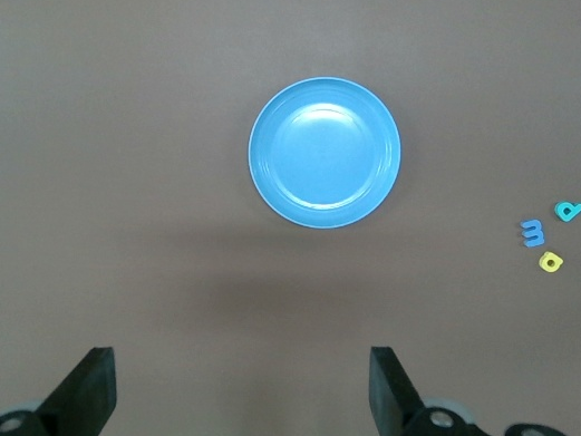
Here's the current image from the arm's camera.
> Looking at this photo, what's the depth of the blue plate?
Along the camera's viewing axis, the blue plate is 58 cm out.
> Would the blue plate go between two walls 8 cm apart? Return a boolean.
False
